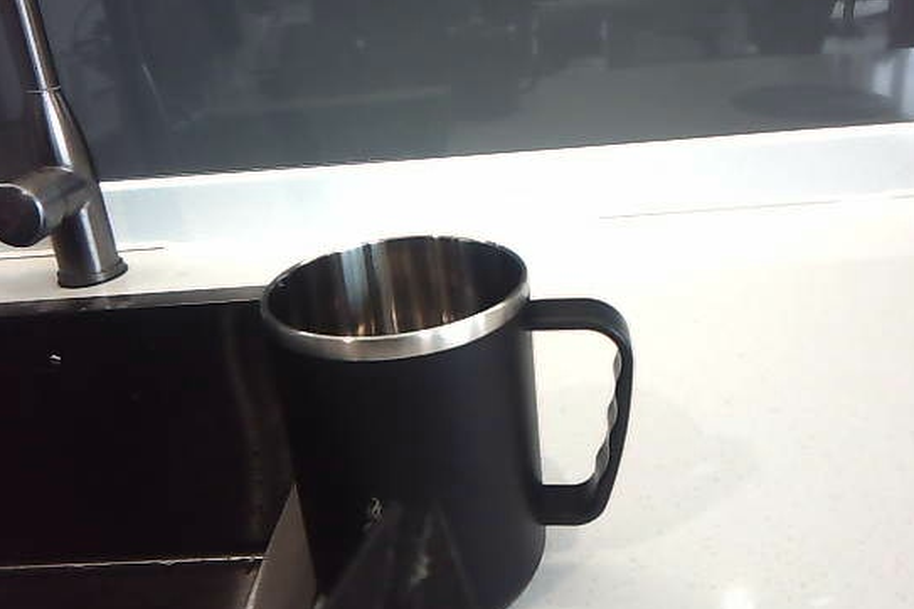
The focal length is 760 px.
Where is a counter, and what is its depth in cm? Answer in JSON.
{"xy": [815, 396], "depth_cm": 35.6}
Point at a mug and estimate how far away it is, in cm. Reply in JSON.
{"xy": [419, 402], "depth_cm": 20.6}
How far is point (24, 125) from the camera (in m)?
0.536
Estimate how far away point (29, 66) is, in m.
0.527
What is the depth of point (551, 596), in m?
0.254
